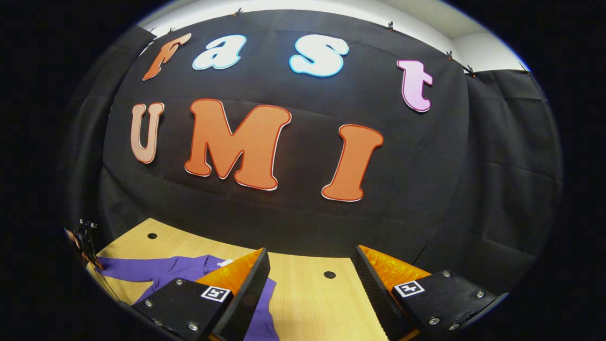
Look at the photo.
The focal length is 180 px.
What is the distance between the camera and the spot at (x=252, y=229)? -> roughly 65.9 centimetres
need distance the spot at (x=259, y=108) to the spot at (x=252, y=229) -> roughly 52.7 centimetres
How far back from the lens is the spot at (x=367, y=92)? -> roughly 49.4 centimetres
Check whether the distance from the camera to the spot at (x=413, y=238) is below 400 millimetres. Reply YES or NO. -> NO
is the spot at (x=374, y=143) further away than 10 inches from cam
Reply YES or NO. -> YES
